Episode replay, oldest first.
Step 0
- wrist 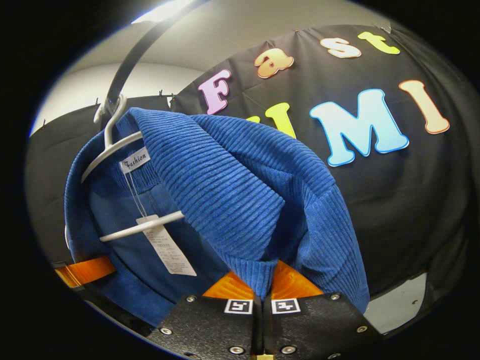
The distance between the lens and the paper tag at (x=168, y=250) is 15.6 cm.
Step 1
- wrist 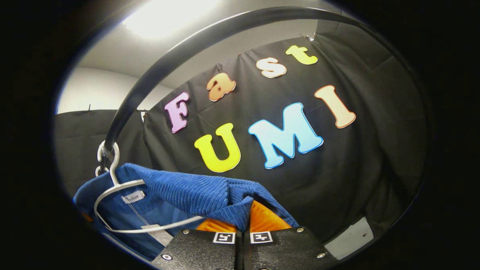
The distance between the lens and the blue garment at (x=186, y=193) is 10.4 cm.
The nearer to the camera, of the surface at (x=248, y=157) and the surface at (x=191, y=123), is the surface at (x=248, y=157).
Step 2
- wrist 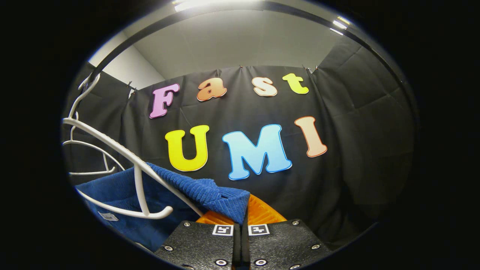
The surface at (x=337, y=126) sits 67.4 cm from the camera.
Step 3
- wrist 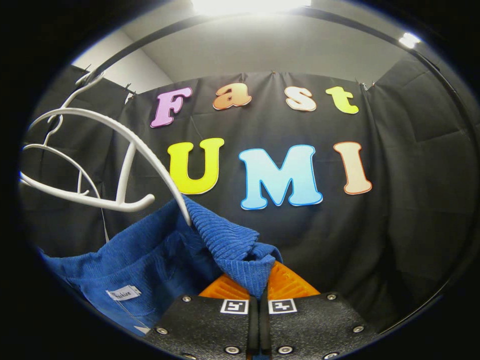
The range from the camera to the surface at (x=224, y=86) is 81.3 cm.
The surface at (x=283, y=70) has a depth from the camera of 170.2 cm.
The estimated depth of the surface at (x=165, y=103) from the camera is 79.5 cm.
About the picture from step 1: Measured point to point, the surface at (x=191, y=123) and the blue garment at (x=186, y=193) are 80.6 cm apart.
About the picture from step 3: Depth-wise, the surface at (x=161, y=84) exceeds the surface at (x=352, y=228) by 119.1 cm.
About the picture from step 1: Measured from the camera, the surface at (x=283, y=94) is 69.7 cm away.
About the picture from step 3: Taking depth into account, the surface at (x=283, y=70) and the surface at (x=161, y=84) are 178.5 cm apart.
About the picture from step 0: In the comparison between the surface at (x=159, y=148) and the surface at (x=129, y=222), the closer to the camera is the surface at (x=159, y=148).
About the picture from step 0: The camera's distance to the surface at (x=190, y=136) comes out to 10.5 cm.
